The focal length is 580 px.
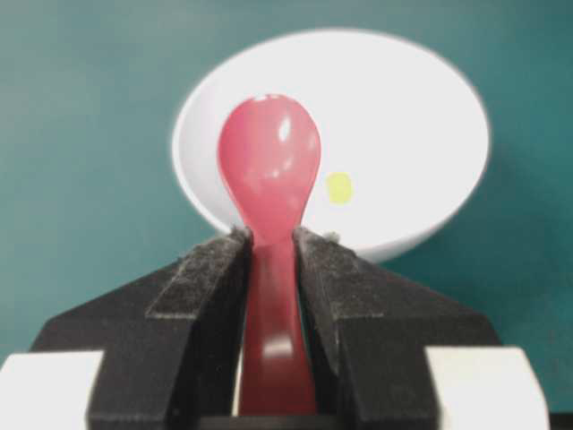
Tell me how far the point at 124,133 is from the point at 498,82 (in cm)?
25.6

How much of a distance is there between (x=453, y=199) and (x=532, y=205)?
0.095 metres

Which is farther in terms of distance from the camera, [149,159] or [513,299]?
[149,159]

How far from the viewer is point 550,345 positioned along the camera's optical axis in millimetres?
282

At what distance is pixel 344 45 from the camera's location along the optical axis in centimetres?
33.2

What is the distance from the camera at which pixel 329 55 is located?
33.5 centimetres

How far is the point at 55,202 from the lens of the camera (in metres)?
0.361

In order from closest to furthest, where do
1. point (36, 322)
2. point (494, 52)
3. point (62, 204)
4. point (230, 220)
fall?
point (230, 220) < point (36, 322) < point (62, 204) < point (494, 52)

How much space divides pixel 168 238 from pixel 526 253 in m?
0.200

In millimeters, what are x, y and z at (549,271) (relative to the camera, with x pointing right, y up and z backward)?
(140, -25, -306)

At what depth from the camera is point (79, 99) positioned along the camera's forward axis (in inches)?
16.48

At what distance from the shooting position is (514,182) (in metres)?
0.343

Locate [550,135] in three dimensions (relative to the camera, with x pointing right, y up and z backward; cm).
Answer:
(16.7, 5.5, -36.3)

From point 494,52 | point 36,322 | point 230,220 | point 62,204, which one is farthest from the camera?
point 494,52

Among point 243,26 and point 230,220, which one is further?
point 243,26

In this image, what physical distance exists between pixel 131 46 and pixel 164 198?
0.162m

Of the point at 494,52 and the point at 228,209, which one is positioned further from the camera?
the point at 494,52

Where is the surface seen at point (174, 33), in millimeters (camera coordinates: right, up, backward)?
(-86, 150, -459)

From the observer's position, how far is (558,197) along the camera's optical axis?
1.097 feet

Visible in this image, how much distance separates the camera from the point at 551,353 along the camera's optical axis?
280 millimetres

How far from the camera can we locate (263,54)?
32.8 cm

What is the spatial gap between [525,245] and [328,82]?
5.67 inches
